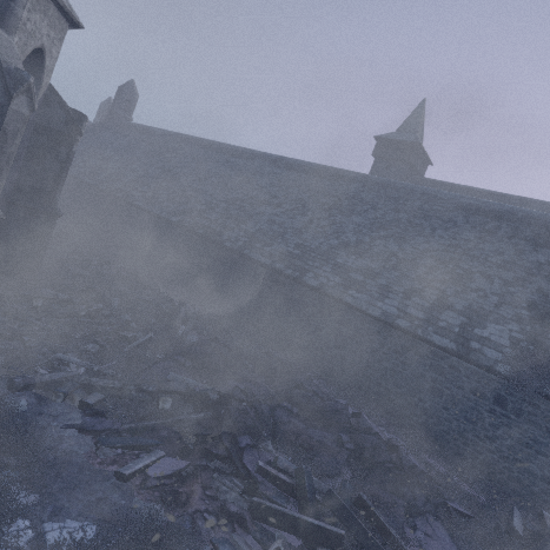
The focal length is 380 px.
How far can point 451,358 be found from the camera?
10.9 metres

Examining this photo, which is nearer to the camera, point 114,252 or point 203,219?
point 203,219

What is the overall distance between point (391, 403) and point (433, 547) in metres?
5.59

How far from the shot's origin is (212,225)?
60.6ft

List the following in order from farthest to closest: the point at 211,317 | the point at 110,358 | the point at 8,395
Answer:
1. the point at 211,317
2. the point at 110,358
3. the point at 8,395

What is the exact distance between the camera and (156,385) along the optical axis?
7.33 m

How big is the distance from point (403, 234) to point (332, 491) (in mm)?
11606

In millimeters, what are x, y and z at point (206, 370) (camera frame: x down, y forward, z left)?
(2275, 9374, 1615)

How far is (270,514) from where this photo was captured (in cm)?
565

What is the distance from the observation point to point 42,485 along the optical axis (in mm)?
5254

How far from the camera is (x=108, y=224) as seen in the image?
23.2m

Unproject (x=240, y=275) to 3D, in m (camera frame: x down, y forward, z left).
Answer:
(-0.05, 16.31, 1.41)

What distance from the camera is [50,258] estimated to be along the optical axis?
50.4ft

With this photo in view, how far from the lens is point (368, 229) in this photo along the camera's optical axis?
637 inches

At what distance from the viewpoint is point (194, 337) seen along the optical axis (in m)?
12.6

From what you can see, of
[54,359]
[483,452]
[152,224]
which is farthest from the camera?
[152,224]

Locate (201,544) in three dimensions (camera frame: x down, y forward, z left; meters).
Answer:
(3.49, 5.16, 0.93)

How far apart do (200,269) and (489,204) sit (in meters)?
13.6

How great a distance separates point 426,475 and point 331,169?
17.5 metres

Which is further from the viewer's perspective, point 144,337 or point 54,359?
point 144,337

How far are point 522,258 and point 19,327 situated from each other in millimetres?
15459

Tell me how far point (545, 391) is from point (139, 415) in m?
9.38

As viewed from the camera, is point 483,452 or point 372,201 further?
point 372,201
